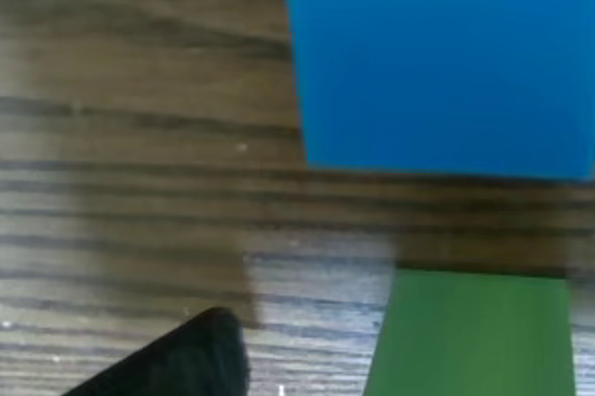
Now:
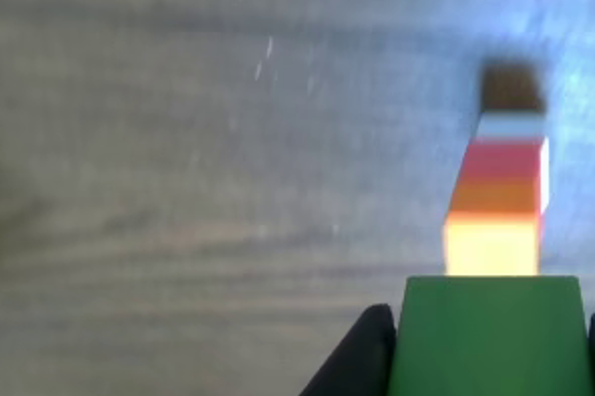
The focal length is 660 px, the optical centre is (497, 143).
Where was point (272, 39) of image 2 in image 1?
out of view
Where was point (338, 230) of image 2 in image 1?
out of view
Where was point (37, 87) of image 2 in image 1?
out of view
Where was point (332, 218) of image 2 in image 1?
out of view
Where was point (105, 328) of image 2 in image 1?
out of view
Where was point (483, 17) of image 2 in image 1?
hidden
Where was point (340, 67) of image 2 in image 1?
out of view
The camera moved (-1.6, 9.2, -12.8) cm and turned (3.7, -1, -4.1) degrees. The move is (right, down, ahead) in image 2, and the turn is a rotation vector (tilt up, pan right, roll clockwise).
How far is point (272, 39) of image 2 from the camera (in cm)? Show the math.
Same point in image 1: out of view, so can't triangulate
Depth by eye ≈ 24.6 cm
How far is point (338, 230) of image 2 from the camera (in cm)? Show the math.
Same point in image 1: out of view, so can't triangulate
Depth by eye ≈ 27.8 cm
